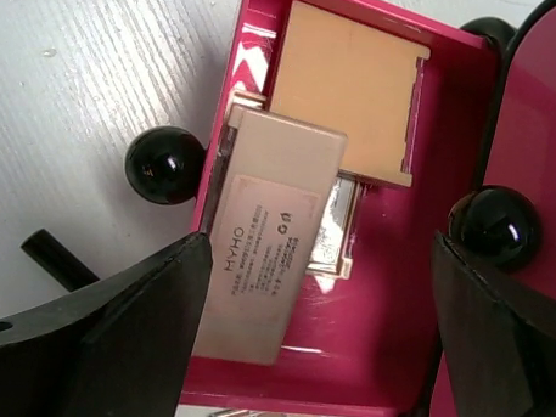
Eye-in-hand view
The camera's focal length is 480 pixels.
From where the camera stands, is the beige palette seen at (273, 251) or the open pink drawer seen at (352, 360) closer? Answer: beige palette
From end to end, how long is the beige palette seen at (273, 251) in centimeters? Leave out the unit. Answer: 10.1
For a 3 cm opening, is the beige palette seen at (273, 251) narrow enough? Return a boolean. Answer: false
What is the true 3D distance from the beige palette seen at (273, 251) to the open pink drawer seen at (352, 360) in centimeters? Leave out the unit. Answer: 7.0
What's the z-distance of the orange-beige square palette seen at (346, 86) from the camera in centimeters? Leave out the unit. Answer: 20.1
